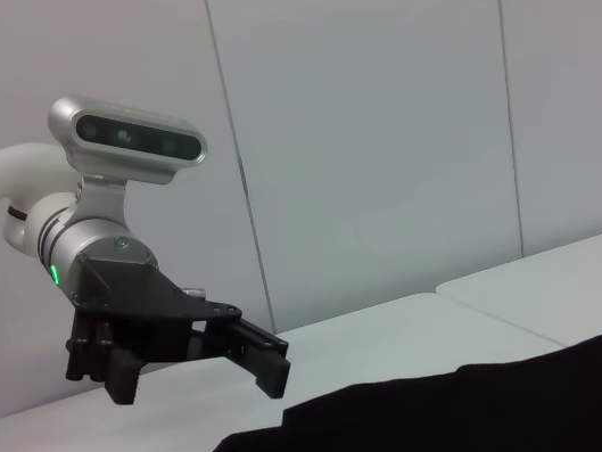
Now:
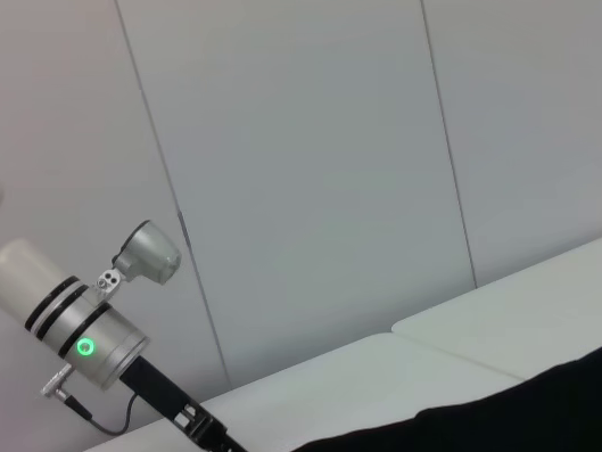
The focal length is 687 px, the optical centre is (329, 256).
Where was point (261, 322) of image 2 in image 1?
[308, 272]
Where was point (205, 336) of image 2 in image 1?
[254, 280]
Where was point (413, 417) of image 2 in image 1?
[454, 371]
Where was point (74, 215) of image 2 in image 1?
hidden
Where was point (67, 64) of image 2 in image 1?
[144, 3]
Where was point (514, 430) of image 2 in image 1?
[553, 391]
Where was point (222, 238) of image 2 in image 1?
[278, 186]
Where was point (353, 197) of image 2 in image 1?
[409, 156]
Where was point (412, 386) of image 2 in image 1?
[453, 343]
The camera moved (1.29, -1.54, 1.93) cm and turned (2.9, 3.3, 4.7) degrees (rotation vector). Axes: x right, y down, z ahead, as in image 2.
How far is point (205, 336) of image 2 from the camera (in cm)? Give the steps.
In image 1: (254, 280)
Lens distortion: small
Corrected for the turn = (254, 280) rotated by (-2.9, -3.3, -4.7) degrees = (217, 323)
Parallax in y = 323 - 336 = -13 px
Pixels from centre = 323 - 256 = 67 px
Depth = (focal length · move down - pixels from centre · move ahead) / parallax = (687 · (-1.54) - 67 · 1.93) / (-13) = (-1057.98 - 129.31) / (-13) = -1187.29 / (-13) = 91.3 cm
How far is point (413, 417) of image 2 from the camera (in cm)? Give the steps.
In image 1: (454, 371)
Lens distortion: small
Corrected for the turn = (454, 371) rotated by (-2.9, -3.3, -4.7) degrees = (425, 397)
Parallax in y = 397 - 417 = -20 px
Pixels from centre = 397 - 256 = 141 px
Depth = (focal length · move down - pixels from centre · move ahead) / parallax = (687 · (-1.54) - 141 · 1.93) / (-20) = (-1057.98 - 272.13) / (-20) = -1330.11 / (-20) = 66.5 cm
